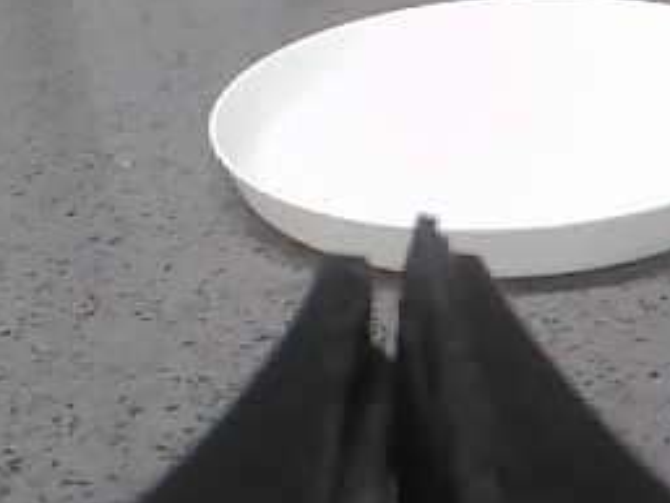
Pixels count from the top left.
depth of the round white plate at pixel (517, 126): 41.7 cm
the spot at pixel (655, 56) or the spot at pixel (512, 363) in front: the spot at pixel (512, 363)
sensor-to-spot at pixel (361, 115) distance: 43.5 cm
the spot at pixel (136, 387) camera range: 30.7 cm
